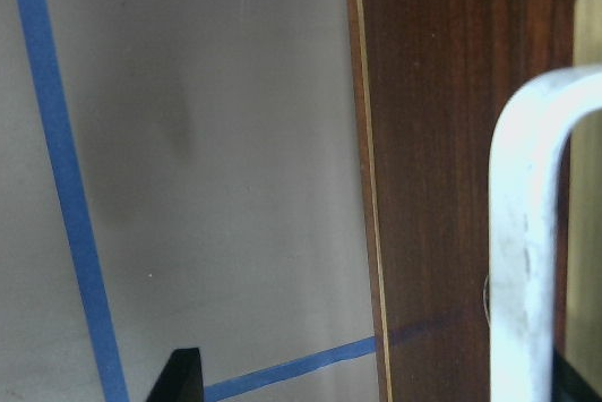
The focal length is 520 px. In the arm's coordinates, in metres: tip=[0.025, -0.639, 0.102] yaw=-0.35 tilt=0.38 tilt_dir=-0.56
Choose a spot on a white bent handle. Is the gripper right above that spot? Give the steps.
White bent handle: at (536, 121)
Where the gripper would land: (265, 249)
Offset right in the image ~ 0.014 m
Offset up in the image ~ 0.075 m
Image right, in the arm's axes = (cos(yaw), sin(yaw)) = (cos(-0.35), sin(-0.35)) = (0.939, -0.343)
Image up, in the arm's axes = (-sin(yaw), cos(yaw)) = (0.343, 0.939)
Move = offset right * image right + offset up * image up = 0.014 * (0.939, -0.343) + 0.075 * (0.343, 0.939) = (0.039, 0.066) m
New position = tip + move = (0.025, -0.639) + (0.039, 0.066) = (0.064, -0.573) m
Length of the move = sqrt(0.039**2 + 0.066**2) = 0.077 m
Lined up (within 0.02 m)? 0.077 >= 0.02, so no
